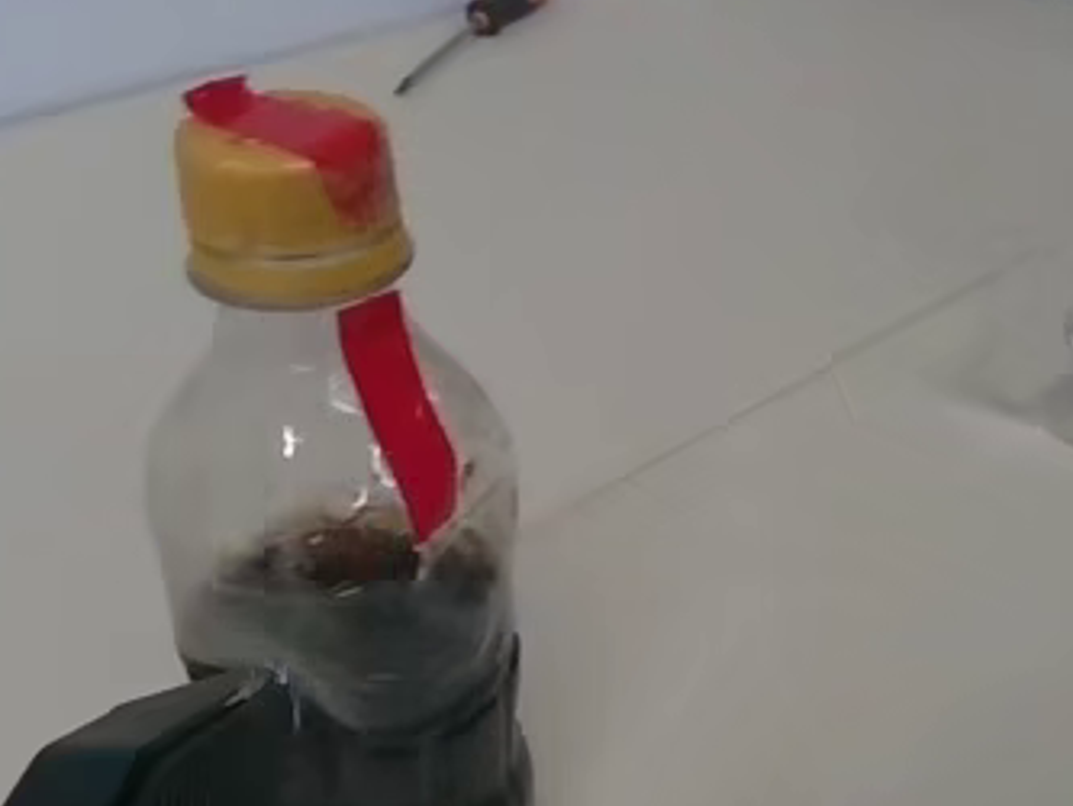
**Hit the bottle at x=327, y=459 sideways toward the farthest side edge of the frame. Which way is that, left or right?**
right

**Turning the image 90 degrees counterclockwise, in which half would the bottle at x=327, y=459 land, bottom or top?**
bottom

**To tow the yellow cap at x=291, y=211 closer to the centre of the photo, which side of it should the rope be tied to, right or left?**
right

